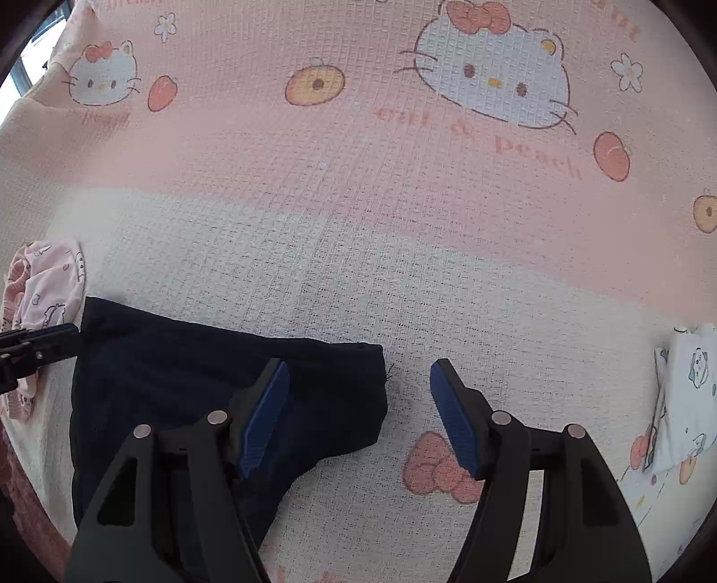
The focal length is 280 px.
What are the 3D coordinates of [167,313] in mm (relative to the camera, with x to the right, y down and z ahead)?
(-162, 13, 203)

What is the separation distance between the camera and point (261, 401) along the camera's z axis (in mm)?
93

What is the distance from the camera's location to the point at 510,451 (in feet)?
0.20

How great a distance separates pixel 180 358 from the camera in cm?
17.2

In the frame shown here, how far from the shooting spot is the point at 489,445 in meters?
0.07

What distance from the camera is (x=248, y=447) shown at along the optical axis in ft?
0.24

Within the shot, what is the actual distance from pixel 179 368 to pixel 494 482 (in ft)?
0.66

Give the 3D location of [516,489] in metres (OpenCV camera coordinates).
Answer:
(0.041, 0.048, 0.048)

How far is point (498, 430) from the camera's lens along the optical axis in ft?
0.23

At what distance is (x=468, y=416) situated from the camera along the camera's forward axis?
82mm

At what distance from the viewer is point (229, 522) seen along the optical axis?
42mm

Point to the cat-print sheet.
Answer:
[403, 202]
